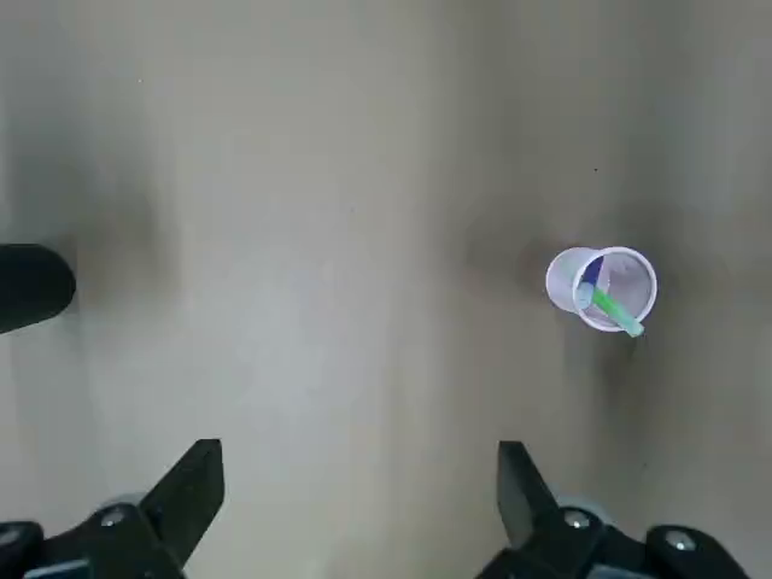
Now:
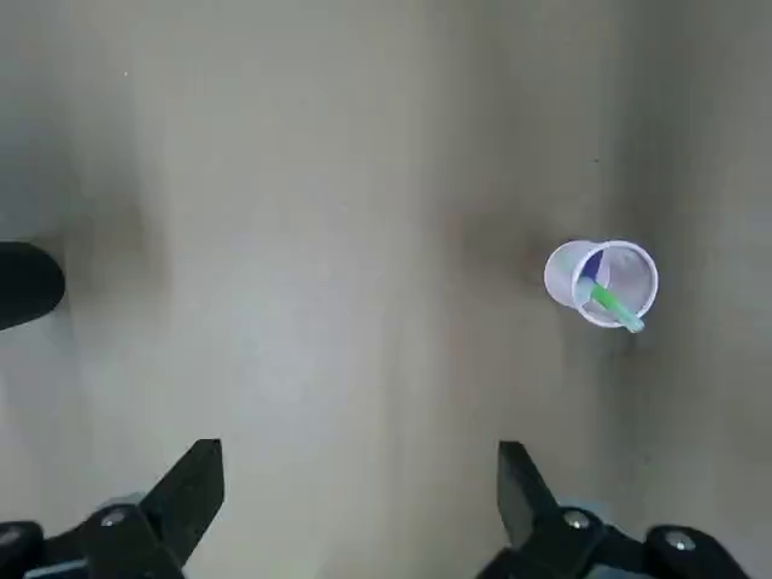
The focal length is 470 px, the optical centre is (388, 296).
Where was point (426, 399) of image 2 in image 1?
[428, 401]
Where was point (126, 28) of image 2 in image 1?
[138, 35]
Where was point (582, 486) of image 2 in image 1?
[580, 488]
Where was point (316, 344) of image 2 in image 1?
[321, 346]
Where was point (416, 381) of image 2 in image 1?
[419, 384]
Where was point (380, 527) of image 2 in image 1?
[381, 528]
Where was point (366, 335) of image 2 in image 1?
[369, 338]
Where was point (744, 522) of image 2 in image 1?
[740, 525]
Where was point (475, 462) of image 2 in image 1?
[476, 464]
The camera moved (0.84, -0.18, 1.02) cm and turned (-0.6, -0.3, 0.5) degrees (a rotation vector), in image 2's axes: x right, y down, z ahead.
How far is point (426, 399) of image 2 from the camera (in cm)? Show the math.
Match in image 1: (428, 401)
Lens distortion: small
Corrected for the turn = (428, 401) rotated by (0.6, 0.3, -0.5) degrees = (431, 396)
Parallax in x = 431 - 426 = 5 px, too small to triangulate
Estimated depth ~ 59.7 cm
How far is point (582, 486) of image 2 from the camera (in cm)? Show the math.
Match in image 1: (580, 488)
Lens distortion: small
Corrected for the turn = (580, 488) rotated by (0.6, 0.3, -0.5) degrees = (584, 481)
Parallax in y = 481 - 486 = -5 px, too small to triangulate
Estimated depth ~ 62.0 cm
